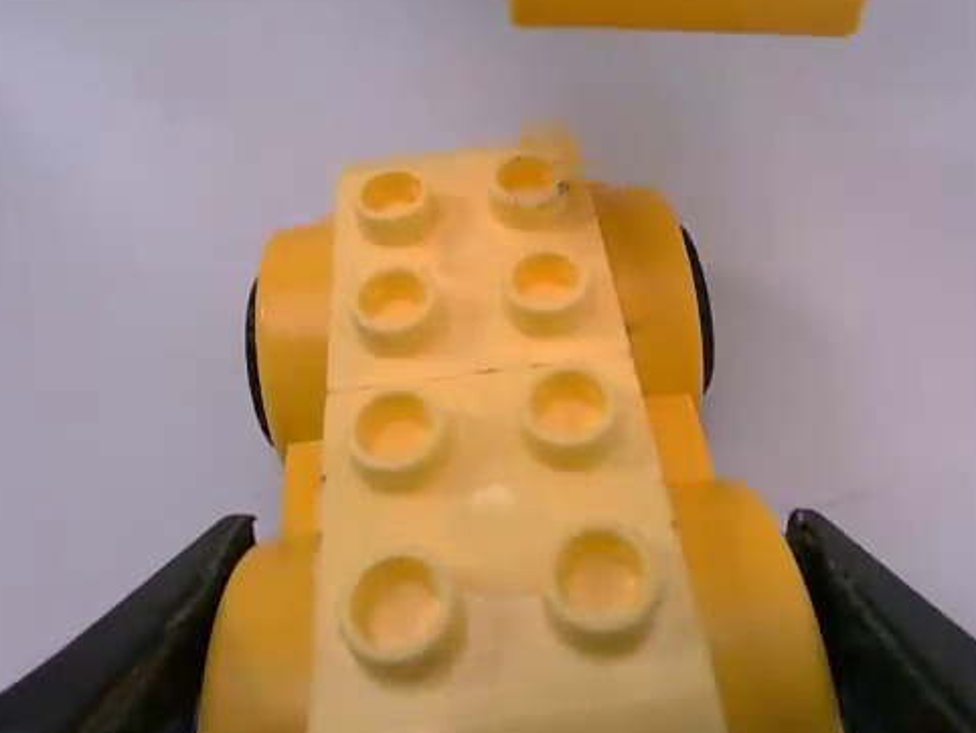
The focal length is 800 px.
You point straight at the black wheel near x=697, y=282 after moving one inch right and one inch up.
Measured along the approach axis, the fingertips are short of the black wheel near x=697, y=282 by one inch.
